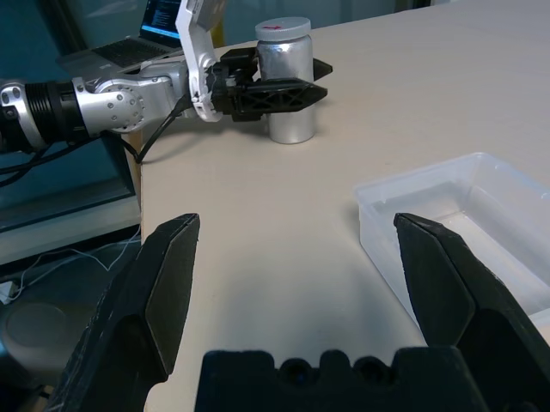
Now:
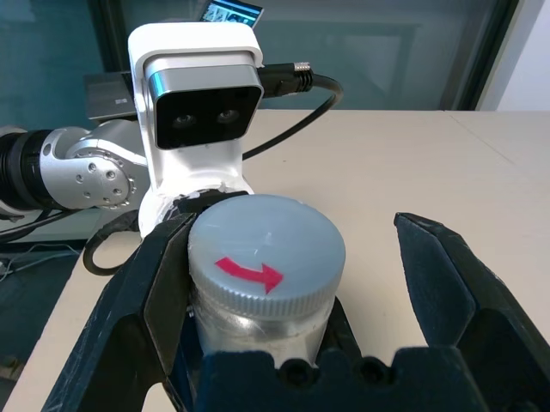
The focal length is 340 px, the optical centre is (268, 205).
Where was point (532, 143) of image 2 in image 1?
[492, 16]
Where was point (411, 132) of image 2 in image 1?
[385, 31]
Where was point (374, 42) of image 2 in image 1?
out of view
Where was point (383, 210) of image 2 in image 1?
[388, 81]
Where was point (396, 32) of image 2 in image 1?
out of view
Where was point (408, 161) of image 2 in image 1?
[393, 49]
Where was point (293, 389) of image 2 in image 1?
on the gripper
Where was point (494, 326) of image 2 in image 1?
on the gripper
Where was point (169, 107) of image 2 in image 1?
out of view
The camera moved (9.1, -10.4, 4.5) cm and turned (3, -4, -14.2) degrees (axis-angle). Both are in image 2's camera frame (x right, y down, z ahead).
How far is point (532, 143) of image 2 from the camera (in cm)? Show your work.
Match in image 1: (492, 16)
Lens distortion: too large to triangulate
Estimated depth ≈ 58.9 cm
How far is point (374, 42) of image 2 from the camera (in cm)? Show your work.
Match in image 1: out of view, so can't triangulate
Estimated depth ≈ 122.2 cm
